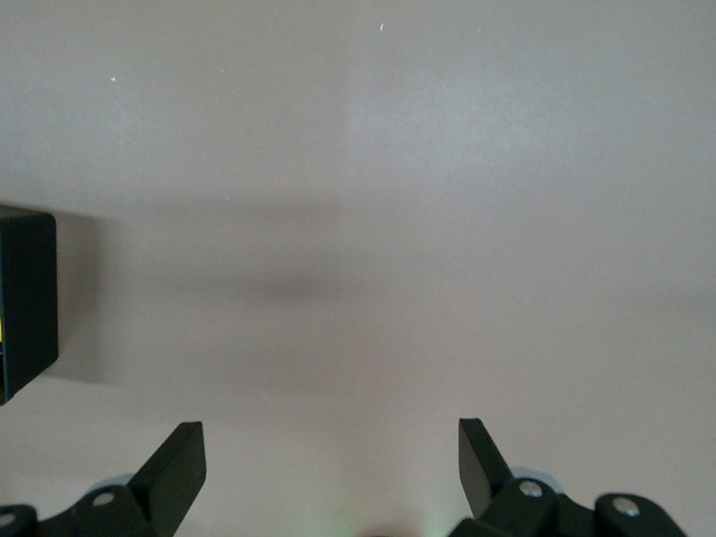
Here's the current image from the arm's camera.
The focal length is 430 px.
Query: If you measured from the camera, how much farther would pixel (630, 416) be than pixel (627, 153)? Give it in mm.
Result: ~87 mm
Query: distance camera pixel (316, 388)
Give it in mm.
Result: ~623 mm
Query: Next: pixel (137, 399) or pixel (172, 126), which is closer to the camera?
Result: Pixel (172, 126)
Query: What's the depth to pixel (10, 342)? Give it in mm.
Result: ~512 mm
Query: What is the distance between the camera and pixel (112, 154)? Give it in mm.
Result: ~552 mm
